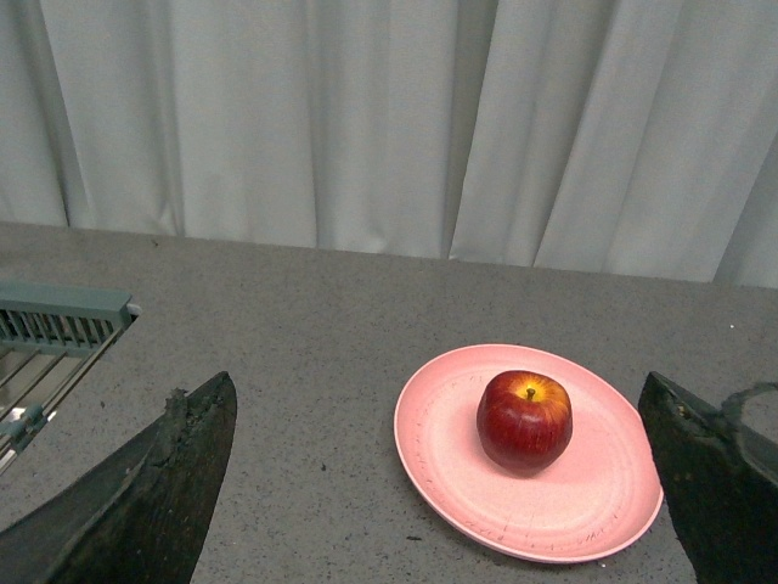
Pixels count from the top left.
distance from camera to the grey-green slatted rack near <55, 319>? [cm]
roughly 61.3 cm
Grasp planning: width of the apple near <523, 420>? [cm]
roughly 7.3 cm
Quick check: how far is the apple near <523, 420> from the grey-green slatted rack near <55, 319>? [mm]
roughly 585 mm
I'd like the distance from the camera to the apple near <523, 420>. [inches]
roughly 14.6 in
